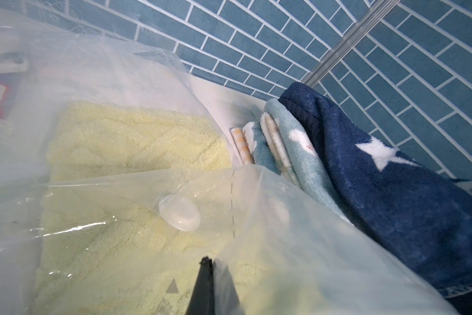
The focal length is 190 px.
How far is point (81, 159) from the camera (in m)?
0.21
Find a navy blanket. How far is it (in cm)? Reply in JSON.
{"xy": [408, 206], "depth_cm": 23.7}
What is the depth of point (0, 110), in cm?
21.8
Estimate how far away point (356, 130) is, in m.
0.30
